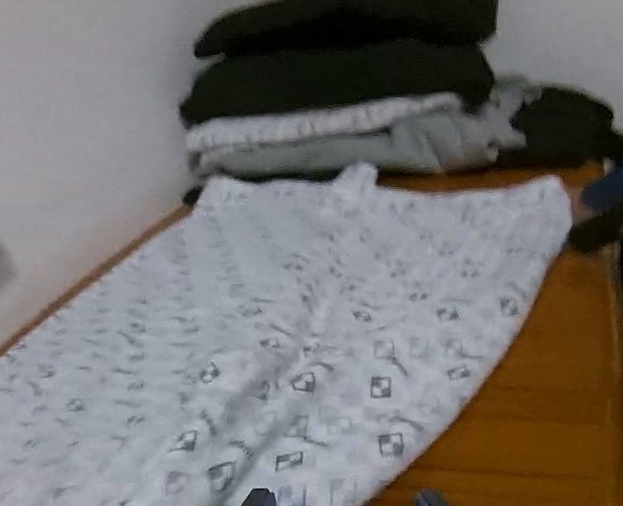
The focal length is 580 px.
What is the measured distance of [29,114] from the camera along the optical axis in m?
0.451

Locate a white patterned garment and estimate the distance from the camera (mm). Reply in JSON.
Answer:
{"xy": [210, 368], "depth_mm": 294}

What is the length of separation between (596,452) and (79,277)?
1.462 ft

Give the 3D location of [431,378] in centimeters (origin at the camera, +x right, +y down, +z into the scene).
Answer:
(5.2, 5.3, 24.0)

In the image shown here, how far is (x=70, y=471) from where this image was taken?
0.239m

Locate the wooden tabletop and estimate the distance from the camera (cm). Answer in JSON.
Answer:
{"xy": [552, 391], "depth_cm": 21.9}

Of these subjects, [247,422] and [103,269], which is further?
[103,269]

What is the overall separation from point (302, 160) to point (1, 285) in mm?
298

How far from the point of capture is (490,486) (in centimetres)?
18.3

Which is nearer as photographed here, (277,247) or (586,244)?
(586,244)

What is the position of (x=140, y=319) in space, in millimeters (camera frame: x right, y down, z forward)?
(-115, 42, 375)

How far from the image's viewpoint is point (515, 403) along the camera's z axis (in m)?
0.218

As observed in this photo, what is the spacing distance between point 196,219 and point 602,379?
41.1 centimetres

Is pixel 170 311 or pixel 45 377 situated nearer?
pixel 45 377

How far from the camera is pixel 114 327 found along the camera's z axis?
0.374 metres

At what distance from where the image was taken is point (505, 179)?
0.465 m

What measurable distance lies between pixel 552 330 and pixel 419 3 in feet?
1.323

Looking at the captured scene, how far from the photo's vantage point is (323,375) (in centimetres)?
26.3

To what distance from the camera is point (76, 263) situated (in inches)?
19.44
